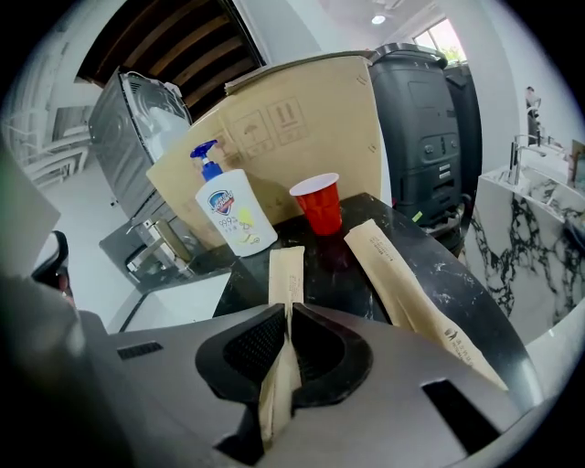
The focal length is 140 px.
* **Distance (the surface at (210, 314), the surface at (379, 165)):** 40.6 cm
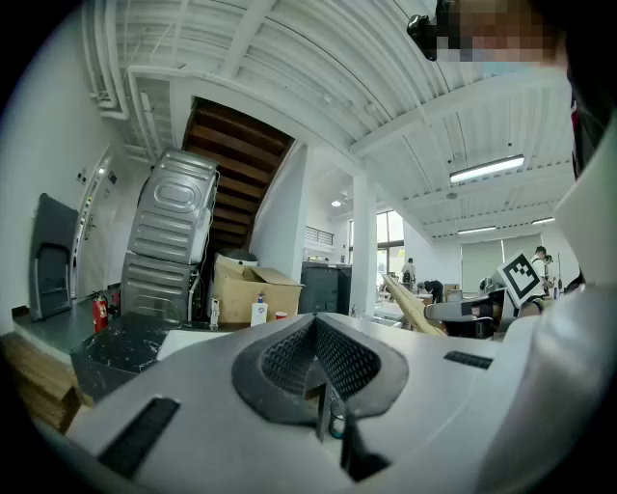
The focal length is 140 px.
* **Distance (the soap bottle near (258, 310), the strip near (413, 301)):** 79.6 cm
